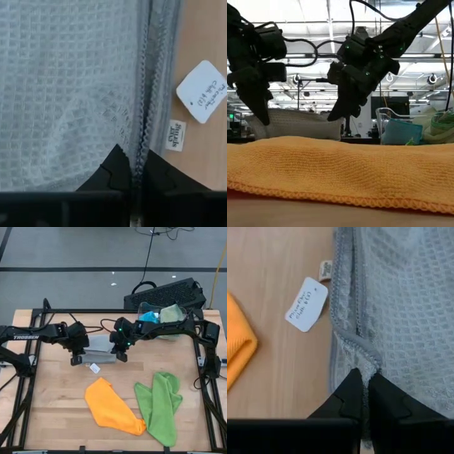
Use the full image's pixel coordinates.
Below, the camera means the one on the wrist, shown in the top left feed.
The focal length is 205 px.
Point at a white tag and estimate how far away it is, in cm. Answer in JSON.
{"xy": [203, 90], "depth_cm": 16.1}
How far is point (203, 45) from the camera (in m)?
0.17
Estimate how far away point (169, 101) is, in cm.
16.0
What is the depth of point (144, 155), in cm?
8.4
